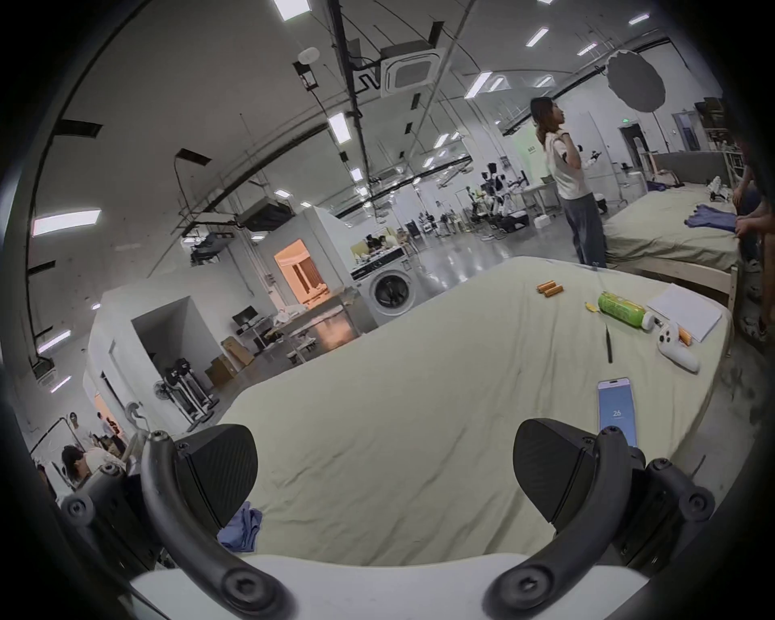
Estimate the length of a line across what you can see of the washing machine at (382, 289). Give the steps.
True size ~ 61.5 cm
Edges: (364, 300), (416, 270)
Apparent size = sqrt((416 - 364)**2 + (300 - 270)**2) = 60 px
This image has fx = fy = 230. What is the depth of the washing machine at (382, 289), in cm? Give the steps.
Depth = focal length * true size / apparent size = 230 * 61.5 / 60 = 235.8 cm
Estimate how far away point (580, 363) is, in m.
0.376
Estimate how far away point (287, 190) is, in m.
8.264
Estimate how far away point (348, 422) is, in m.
0.618
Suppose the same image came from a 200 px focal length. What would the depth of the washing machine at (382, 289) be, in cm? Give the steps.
Depth = focal length * true size / apparent size = 200 * 61.5 / 60 = 205.0 cm
